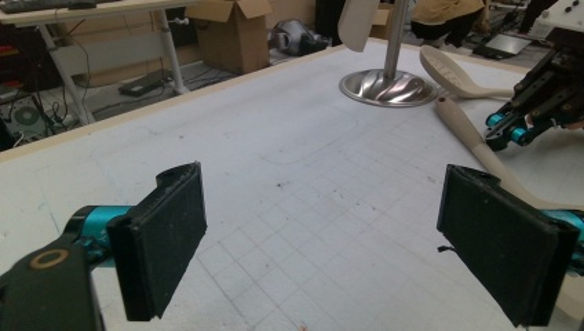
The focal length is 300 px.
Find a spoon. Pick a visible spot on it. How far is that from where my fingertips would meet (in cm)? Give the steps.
Where the fingertips would meet: pixel (317, 184), depth: about 11.4 cm
Spoon: pixel (446, 72), depth: about 42.9 cm
Ahead = object depth - fingertip depth = 42.9 - 11.4 = 31.5 cm
Right of the fingertips: about 21.3 cm
Down from the fingertips: about -14.1 cm
Distance = sqrt(ahead^2 + right^2 + down^2) = sqrt(31.5^2 + 21.3^2 + (-14.1)^2) = 40.6 cm
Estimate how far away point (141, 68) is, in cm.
217.8
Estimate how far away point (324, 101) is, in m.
0.435
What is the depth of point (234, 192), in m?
0.279
